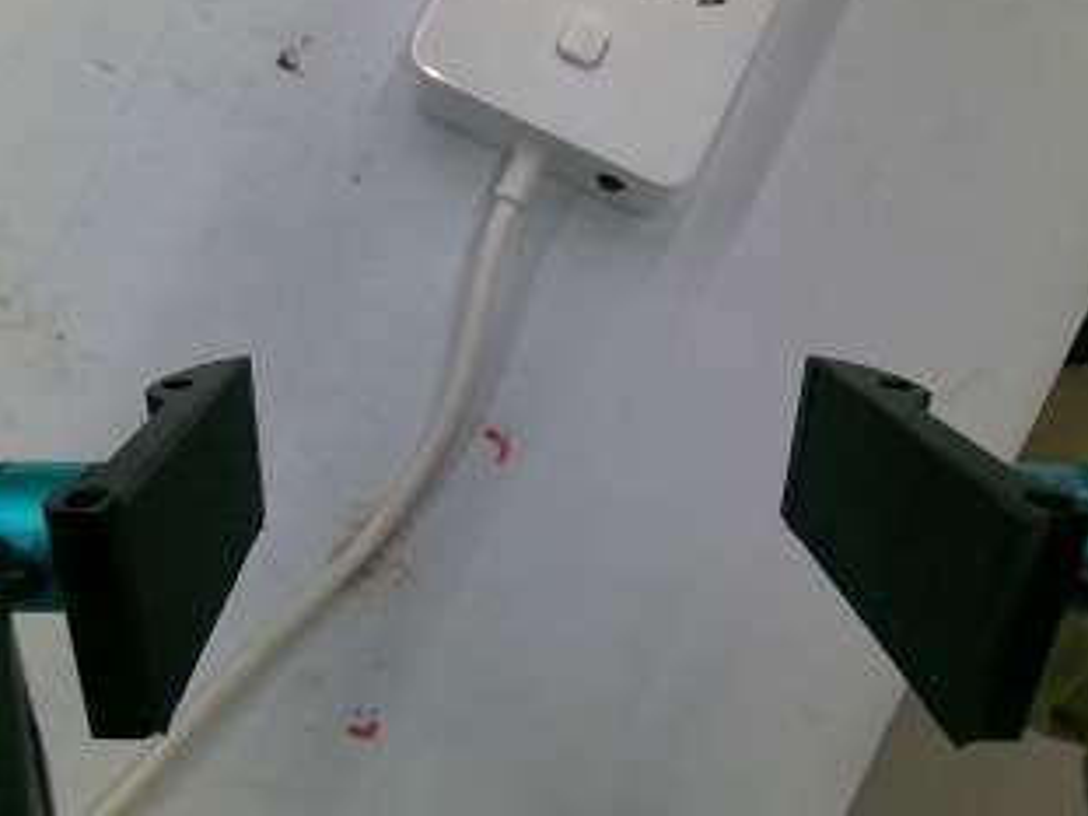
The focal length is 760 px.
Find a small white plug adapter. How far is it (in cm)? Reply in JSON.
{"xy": [589, 64], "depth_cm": 20.6}
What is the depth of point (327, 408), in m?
0.23
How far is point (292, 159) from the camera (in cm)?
23.6
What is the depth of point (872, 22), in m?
0.24
